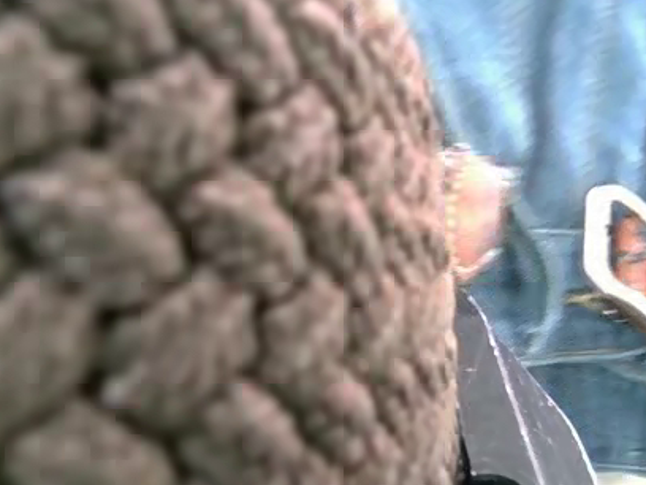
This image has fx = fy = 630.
The depth of the spot at pixel (545, 419) is 0.070 meters.
By my estimate, the spot at pixel (616, 352) is 0.165 meters from the camera.
Measured in 3D, the distance from the spot at pixel (616, 352) to the spot at pixel (545, 419) is 0.110 meters.
Measured from the camera, the farther of the spot at pixel (494, 7) and the spot at pixel (431, 450) is the spot at pixel (494, 7).
The distance from the camera to the spot at pixel (566, 171) is 0.157 meters.
The camera sees the spot at pixel (547, 442) at a depth of 0.067 meters.
The z-distance from the camera to the spot at pixel (10, 168) is 0.040 meters.
From the spot at pixel (566, 171) to the spot at pixel (10, 168) it is 0.143 meters.
